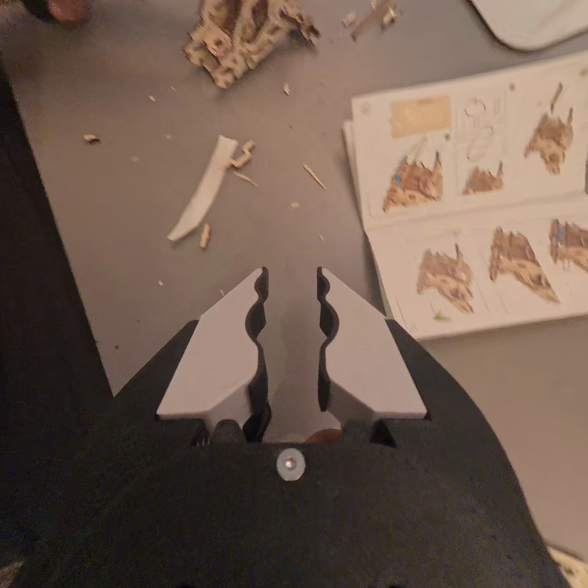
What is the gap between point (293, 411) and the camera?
171 millimetres

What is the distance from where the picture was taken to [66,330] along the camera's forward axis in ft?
0.612

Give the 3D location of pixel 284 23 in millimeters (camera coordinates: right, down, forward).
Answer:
(-7, -218, 199)

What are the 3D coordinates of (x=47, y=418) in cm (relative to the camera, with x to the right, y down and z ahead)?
(-18.3, 9.3, 18.4)

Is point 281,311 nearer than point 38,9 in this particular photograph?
Yes

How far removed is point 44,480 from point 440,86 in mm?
405

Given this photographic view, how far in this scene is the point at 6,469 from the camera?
0.179m

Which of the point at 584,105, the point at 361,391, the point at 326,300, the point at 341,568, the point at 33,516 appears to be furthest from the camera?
the point at 33,516

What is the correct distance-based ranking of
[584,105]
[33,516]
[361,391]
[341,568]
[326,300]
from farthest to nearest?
1. [33,516]
2. [584,105]
3. [326,300]
4. [361,391]
5. [341,568]

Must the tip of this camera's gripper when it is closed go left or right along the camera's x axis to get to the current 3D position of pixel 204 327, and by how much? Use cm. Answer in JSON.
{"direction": "left", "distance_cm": 3.3}

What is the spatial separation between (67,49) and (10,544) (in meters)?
0.421

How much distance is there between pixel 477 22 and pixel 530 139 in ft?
0.415

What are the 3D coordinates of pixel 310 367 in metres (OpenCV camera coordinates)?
(0.012, 0.052, 0.175)

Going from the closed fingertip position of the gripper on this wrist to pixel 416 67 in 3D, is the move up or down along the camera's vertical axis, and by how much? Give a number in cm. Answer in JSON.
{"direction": "up", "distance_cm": 17.3}

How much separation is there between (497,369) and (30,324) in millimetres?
341

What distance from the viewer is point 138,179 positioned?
20.0 cm

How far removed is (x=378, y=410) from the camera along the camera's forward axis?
0.063 meters

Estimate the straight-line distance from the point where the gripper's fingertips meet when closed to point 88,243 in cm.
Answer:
16.8

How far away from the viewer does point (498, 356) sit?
171 millimetres

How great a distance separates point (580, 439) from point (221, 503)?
0.787 feet

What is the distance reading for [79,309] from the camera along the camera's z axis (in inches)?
7.43

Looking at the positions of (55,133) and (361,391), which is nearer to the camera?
(361,391)

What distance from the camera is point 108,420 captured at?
0.198 feet

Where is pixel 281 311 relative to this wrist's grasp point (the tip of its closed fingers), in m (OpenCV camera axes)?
(-0.009, 0.028, 0.029)

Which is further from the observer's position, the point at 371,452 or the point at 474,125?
the point at 474,125

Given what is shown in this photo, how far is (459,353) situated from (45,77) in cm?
40.7

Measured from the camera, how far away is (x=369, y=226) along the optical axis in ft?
0.612
